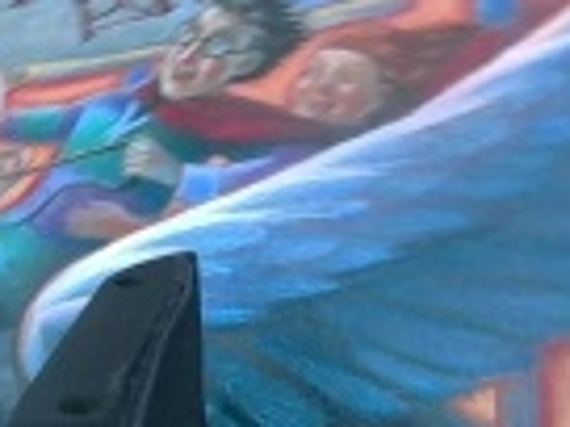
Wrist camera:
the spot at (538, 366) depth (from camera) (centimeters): 8.8
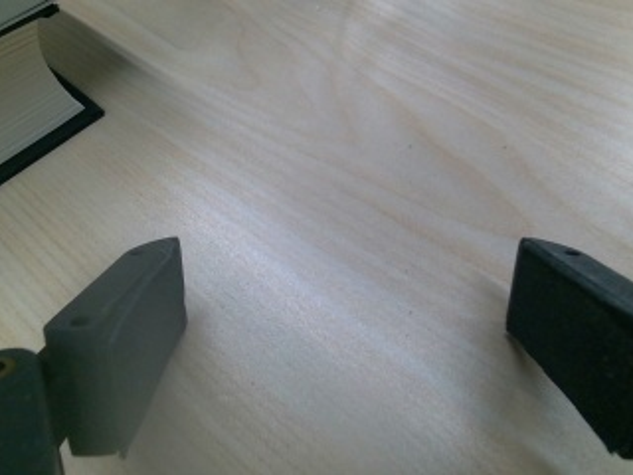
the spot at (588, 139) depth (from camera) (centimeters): 13.2
